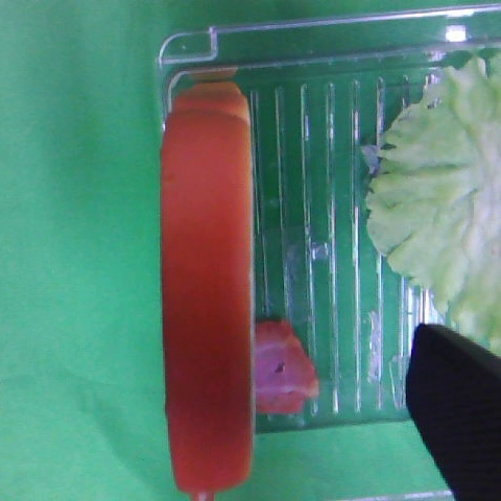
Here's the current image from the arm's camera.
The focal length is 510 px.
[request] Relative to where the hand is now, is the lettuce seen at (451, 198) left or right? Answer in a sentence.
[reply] Relative to the gripper, the lettuce seen at (451, 198) is on the right.
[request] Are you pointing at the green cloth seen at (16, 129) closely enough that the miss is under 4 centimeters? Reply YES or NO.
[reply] NO
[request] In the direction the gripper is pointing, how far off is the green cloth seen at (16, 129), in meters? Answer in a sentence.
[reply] For the fingertips to be even with the green cloth seen at (16, 129), the arm must advance 0.126 meters.
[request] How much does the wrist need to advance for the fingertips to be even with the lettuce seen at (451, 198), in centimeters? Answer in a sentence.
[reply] Only counting the approach direction, the lettuce seen at (451, 198) is forward of the fingertip plane by 11.0 centimeters.
